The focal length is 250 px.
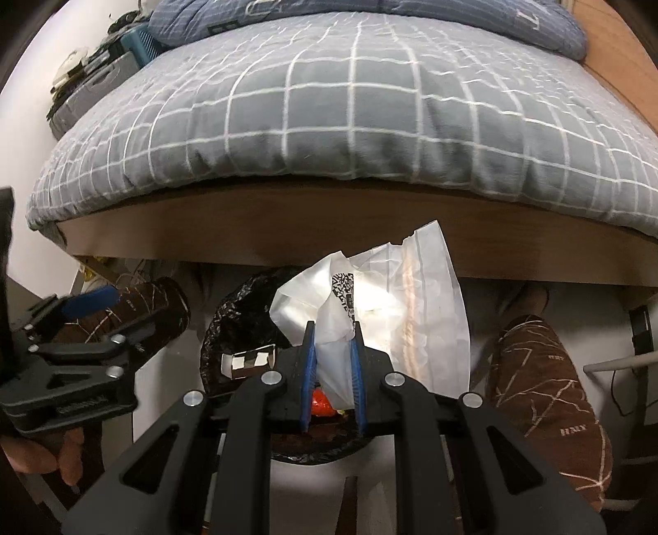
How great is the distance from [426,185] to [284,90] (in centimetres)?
14.3

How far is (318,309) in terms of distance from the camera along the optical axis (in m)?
0.121

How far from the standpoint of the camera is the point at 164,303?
45.5cm

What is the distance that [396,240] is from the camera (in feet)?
0.936

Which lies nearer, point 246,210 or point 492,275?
point 246,210

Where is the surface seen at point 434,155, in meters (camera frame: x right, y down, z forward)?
(0.072, -0.081, 0.161)

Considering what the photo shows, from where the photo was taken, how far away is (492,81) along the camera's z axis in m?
0.148

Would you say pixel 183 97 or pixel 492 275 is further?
pixel 492 275

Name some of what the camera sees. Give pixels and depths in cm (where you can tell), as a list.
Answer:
- trousers (542, 390)
- pillow (384, 5)
- crumpled bag (394, 304): 12.4 cm

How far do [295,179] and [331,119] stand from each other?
83 millimetres

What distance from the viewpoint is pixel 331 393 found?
0.116 metres

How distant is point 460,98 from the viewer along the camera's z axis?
5.58 inches

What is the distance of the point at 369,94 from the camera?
14.6 cm

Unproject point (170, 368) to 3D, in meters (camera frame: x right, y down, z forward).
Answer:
(-0.470, 0.287, 0.568)

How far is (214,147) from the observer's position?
17.2cm

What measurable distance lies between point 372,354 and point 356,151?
0.440ft

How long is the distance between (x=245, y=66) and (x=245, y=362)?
396 millimetres

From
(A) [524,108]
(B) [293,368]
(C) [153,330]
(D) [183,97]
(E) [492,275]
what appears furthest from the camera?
(E) [492,275]
